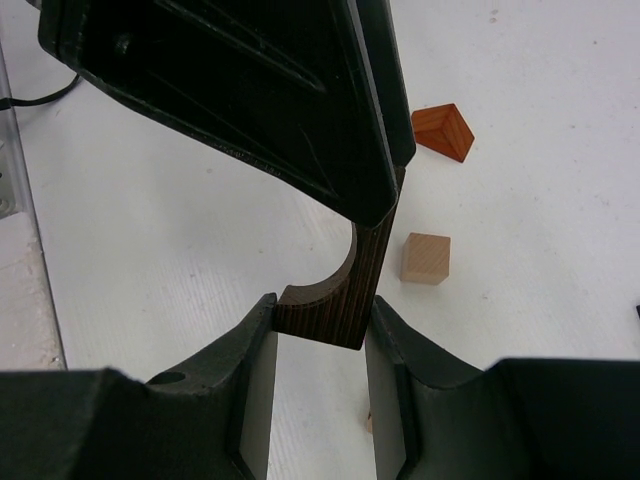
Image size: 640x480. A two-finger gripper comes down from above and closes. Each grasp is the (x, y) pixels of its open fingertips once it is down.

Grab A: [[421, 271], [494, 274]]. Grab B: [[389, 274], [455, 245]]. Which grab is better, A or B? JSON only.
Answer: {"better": "B", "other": "finger_hits_object"}

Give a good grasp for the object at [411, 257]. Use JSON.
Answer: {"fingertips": [[387, 255], [460, 266]]}

